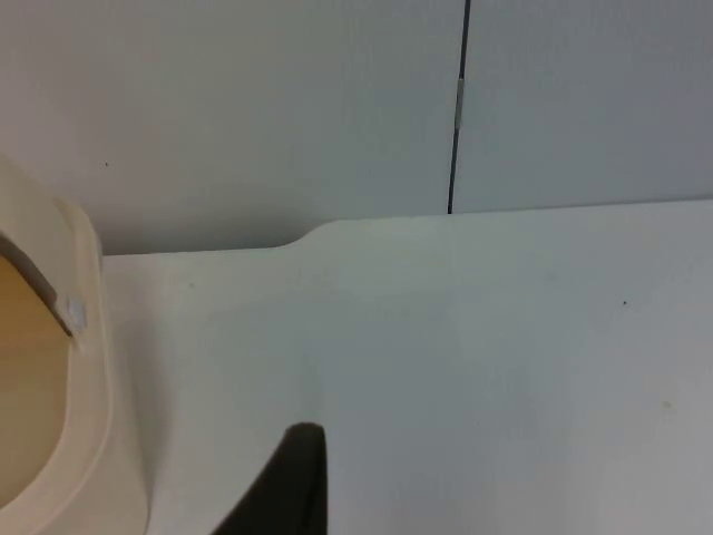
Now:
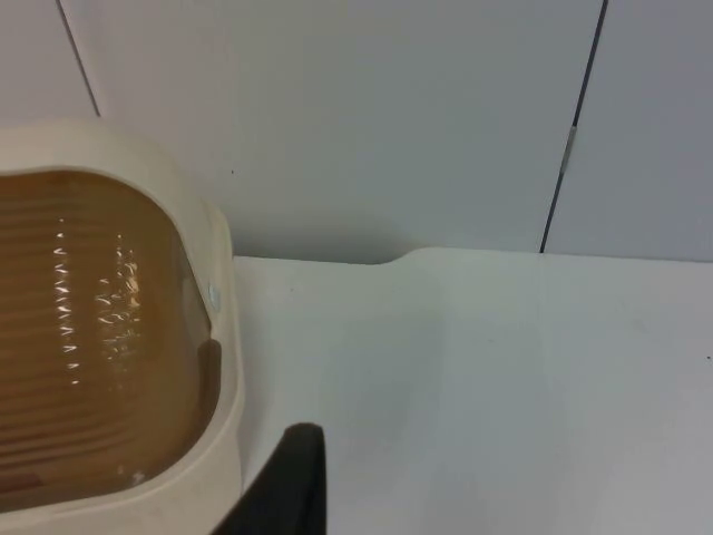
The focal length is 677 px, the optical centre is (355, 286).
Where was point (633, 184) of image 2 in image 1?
[530, 133]
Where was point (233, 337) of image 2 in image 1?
[102, 351]
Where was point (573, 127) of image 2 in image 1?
[460, 79]
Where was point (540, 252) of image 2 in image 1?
[448, 213]
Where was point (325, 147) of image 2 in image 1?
[202, 126]
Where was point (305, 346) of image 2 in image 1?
[208, 344]
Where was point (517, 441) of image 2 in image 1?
[438, 416]
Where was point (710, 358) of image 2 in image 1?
[624, 303]
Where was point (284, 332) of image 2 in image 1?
[183, 332]
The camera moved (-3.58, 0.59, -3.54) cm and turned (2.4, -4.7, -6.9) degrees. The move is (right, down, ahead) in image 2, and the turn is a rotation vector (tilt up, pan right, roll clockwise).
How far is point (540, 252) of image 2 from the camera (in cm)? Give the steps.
In image 1: (448, 213)
Lens distortion: small
With the camera's turn undone = (448, 213) rotated by (-2.4, 4.7, 6.9) degrees = (511, 256)
Disparity in x = 511 - 540 = -29 px
Pixels from centre = 511 - 355 = 156 px
Depth = (focal length * move right - pixels from centre * move ahead) / disparity = (677 * (-3.58) - 156 * (-3.54)) / (-29) = (-2423.66 - (-552.24)) / (-29) = -1871.42 / (-29) = 64.5 cm
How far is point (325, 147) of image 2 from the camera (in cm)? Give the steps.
In image 1: (202, 126)
Lens distortion: small
With the camera's turn undone = (202, 126) rotated by (-2.4, 4.7, 6.9) degrees = (279, 144)
Disparity in x = 279 - 325 = -46 px
Pixels from centre = 279 - 355 = -76 px
Depth = (focal length * move right - pixels from centre * move ahead) / disparity = (677 * (-3.58) - (-76) * (-3.54)) / (-46) = (-2423.66 - 269.04) / (-46) = -2692.7 / (-46) = 58.5 cm
